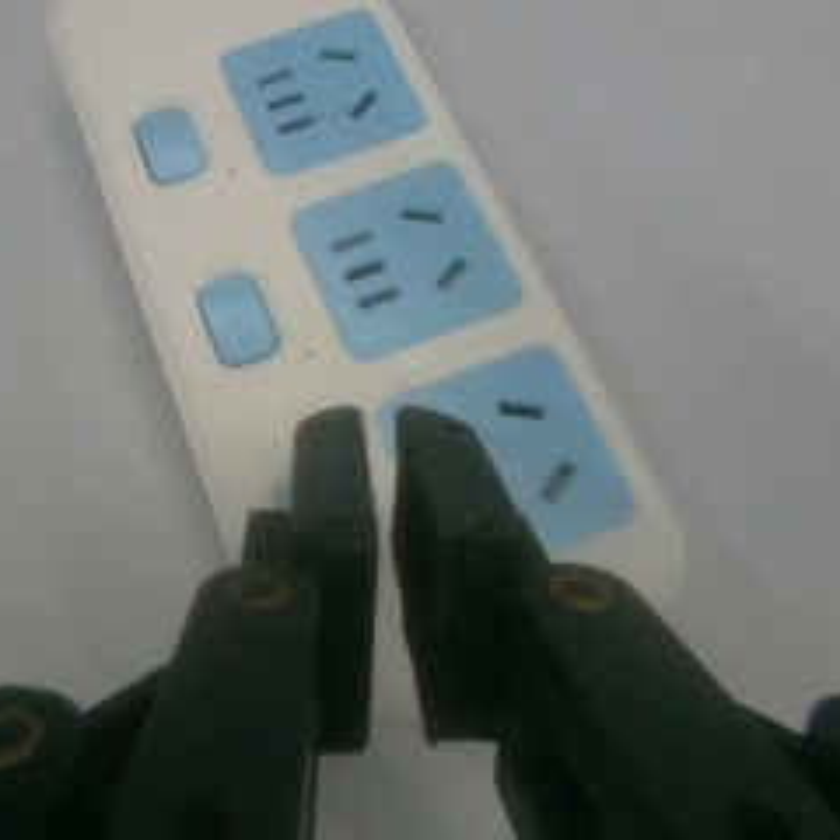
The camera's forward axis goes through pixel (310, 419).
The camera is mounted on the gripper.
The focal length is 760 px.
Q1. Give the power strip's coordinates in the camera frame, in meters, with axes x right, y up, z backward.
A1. (0.006, 0.024, -0.140)

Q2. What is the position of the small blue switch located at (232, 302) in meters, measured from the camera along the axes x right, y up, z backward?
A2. (-0.014, 0.021, -0.140)

